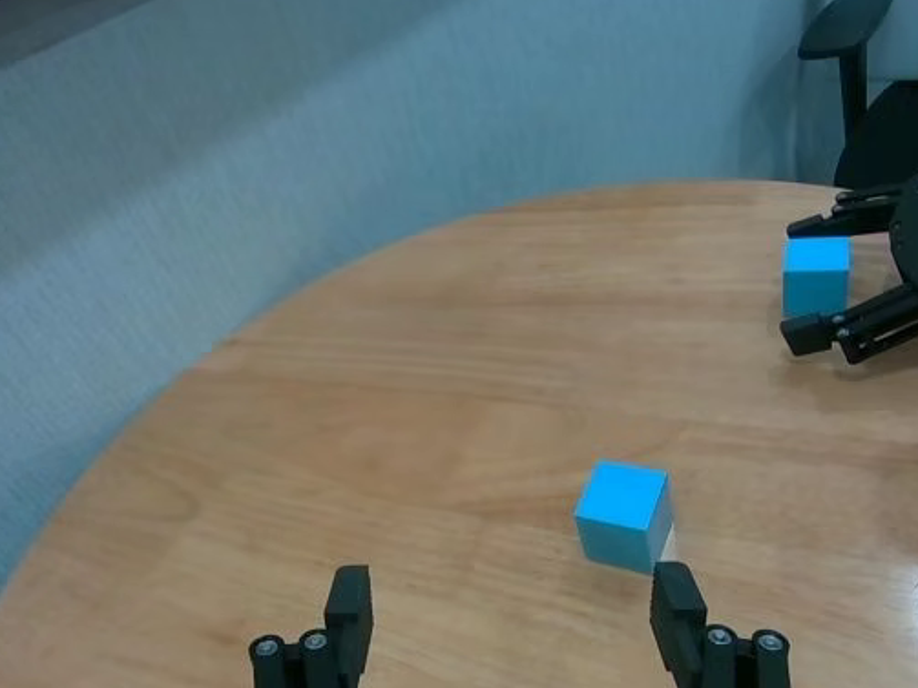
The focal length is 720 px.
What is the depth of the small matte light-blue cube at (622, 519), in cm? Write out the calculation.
True size ≈ 4.2 cm
Edges: (611, 565), (636, 465)
Size in pixels = √((636 - 611)² + (565 - 465)²) = 103 px
Depth = focal length × true size / size in pixels = 720 × 4.2 / 103 = 29.4 cm
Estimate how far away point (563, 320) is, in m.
0.431
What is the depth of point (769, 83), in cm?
115.5
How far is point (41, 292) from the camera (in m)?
0.426
